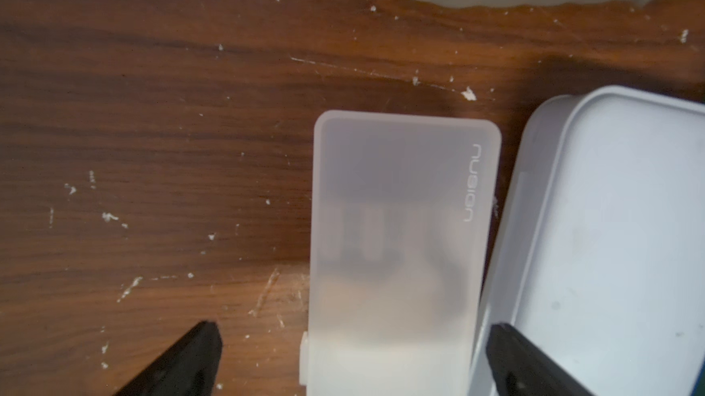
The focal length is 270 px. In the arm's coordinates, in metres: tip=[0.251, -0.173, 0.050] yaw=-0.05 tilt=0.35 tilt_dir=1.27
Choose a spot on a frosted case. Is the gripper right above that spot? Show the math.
Frosted case: at (401, 231)
Going straight down, the gripper lands at: (350, 304)
Offset right in the image ~ 0.020 m
Offset up in the image ~ 0.027 m
Image right, in the arm's axes = (cos(yaw), sin(yaw)) = (cos(-0.05), sin(-0.05)) = (0.999, -0.050)
Image up, in the arm's axes = (-sin(yaw), cos(yaw)) = (0.050, 0.999)
Move = offset right * image right + offset up * image up = 0.020 * (0.999, -0.050) + 0.027 * (0.050, 0.999) = (0.021, 0.026) m
Target = tip + move = (0.251, -0.173) + (0.021, 0.026) = (0.272, -0.147) m
Distance to move = sqrt(0.021**2 + 0.026**2) = 0.033 m
Lined up (within 0.02 m)? 0.033 >= 0.02, so no
